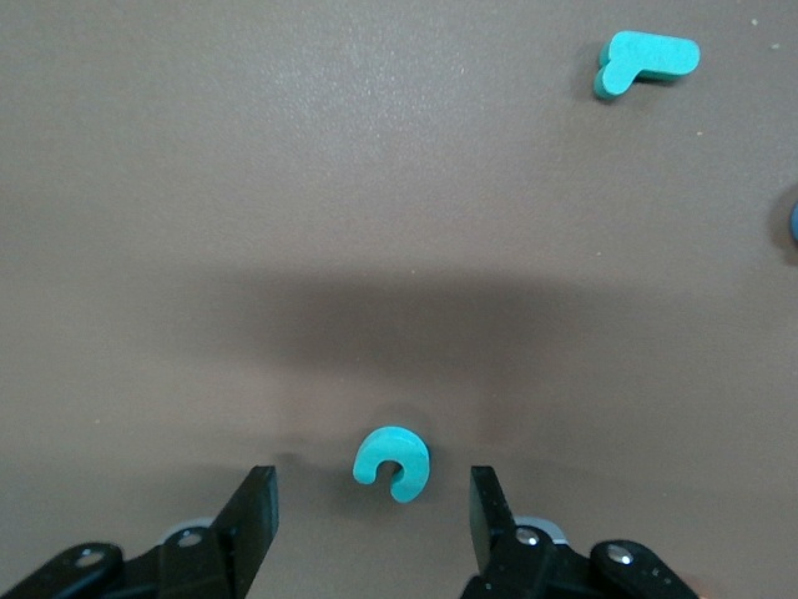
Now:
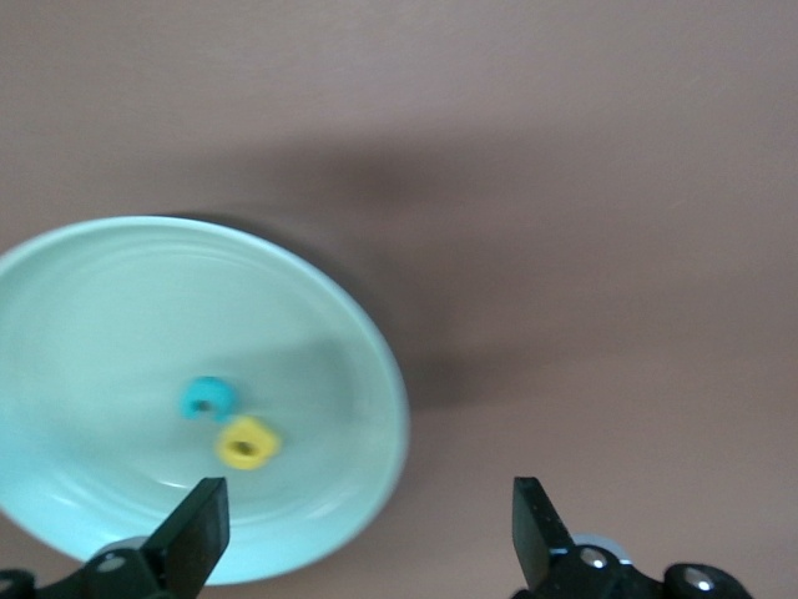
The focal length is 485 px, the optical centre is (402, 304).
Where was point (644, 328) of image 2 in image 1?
[132, 115]
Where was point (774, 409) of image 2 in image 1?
[370, 360]
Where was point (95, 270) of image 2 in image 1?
out of view
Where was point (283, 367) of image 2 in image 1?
out of view
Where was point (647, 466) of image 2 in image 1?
[147, 402]
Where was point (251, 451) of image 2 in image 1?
out of view
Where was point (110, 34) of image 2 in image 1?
out of view
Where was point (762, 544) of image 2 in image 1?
out of view
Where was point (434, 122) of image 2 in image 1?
out of view
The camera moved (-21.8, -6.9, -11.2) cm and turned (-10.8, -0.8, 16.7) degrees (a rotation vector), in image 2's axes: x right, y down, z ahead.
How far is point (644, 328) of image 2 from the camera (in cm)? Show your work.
Match in image 1: (132, 115)
Lens distortion: small
Corrected for the turn = (132, 115) rotated by (10.8, 0.8, -16.7) degrees = (60, 99)
Disparity in x = 60 - 644 = -584 px
Pixels from centre = 60 - 402 = -342 px
Depth = (focal length * move right - pixels from centre * move ahead) / disparity = (485 * (-21.8) - (-342) * (-11.2)) / (-584) = (-10573 - 3830.4) / (-584) = -14403.4 / (-584) = 24.7 cm
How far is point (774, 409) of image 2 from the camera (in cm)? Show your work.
Match in image 1: (370, 360)
Lens distortion: small
Corrected for the turn = (370, 360) rotated by (10.8, 0.8, -16.7) degrees = (381, 275)
Disparity in x = 381 - 774 = -393 px
Pixels from centre = 381 - 402 = -21 px
Depth = (focal length * move right - pixels from centre * move ahead) / disparity = (485 * (-21.8) - (-21) * (-11.2)) / (-393) = (-10573 - 235.2) / (-393) = -10808.2 / (-393) = 27.5 cm
